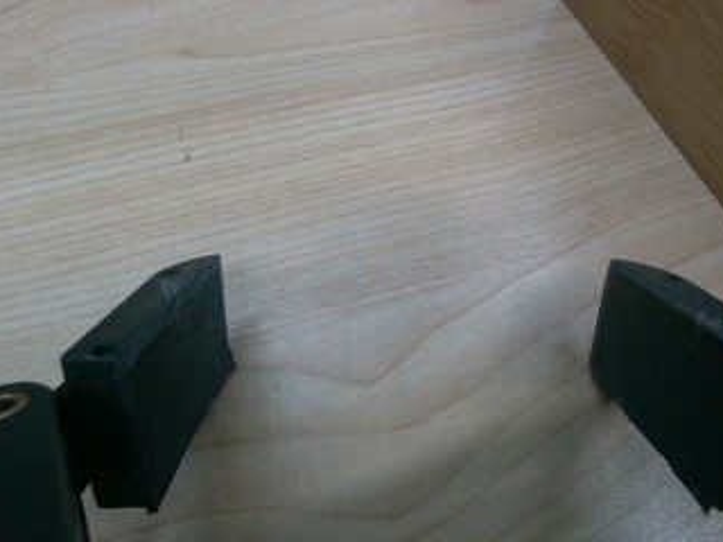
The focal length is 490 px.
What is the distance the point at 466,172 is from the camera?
124mm

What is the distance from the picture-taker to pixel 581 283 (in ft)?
0.36

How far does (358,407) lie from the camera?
9.7 centimetres

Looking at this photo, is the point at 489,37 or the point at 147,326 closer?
the point at 147,326

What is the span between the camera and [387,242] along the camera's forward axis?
0.376 feet

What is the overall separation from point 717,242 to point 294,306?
10.0 centimetres

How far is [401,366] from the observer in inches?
3.98

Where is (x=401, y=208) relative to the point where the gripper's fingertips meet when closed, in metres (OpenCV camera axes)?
(-0.001, -0.023, 0.006)

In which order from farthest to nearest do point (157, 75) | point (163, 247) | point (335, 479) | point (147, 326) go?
1. point (157, 75)
2. point (163, 247)
3. point (335, 479)
4. point (147, 326)

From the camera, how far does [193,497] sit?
0.09m

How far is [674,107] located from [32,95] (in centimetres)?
17.4

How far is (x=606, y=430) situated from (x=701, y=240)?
0.05 metres

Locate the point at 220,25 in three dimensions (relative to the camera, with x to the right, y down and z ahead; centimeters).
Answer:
(-4.3, -7.5, 15.1)

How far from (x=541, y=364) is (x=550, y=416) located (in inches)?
0.41

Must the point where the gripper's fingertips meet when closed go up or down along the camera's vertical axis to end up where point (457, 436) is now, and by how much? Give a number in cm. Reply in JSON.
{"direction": "down", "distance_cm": 2.5}

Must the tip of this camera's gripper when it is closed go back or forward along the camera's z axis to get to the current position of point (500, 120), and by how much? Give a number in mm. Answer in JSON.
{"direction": "forward", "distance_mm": 19}

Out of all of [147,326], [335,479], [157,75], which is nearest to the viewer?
[147,326]

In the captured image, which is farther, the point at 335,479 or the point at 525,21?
the point at 525,21

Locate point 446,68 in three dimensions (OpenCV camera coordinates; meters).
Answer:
(0.025, -0.058, 0.141)

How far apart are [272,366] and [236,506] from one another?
0.03 m

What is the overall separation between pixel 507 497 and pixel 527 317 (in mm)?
37

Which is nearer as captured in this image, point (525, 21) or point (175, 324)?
point (175, 324)

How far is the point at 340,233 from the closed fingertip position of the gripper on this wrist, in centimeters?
2.3

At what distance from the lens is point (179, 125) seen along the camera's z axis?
132 millimetres

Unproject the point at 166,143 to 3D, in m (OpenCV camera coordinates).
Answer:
(-0.051, -0.034, 0.129)

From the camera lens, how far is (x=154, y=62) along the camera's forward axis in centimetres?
14.4

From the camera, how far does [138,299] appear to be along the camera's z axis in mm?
75
